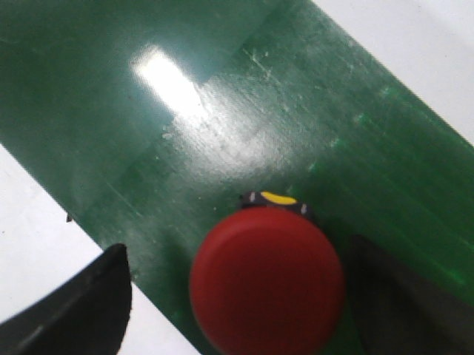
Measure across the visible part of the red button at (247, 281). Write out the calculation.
Actual size ≈ 4.7 cm
Endpoints: (190, 281), (343, 281)
Size in the image = 343 − 190 = 153 px
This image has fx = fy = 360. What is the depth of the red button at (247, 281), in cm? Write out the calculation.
Depth = focal length × actual size ÷ size in the image = 360 × 4.7 ÷ 153 = 11.1 cm
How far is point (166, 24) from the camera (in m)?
0.173
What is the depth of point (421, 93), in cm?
22.7
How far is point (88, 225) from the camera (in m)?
0.169
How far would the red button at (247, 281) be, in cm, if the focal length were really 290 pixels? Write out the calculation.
Depth = focal length × actual size ÷ size in the image = 290 × 4.7 ÷ 153 = 8.9 cm
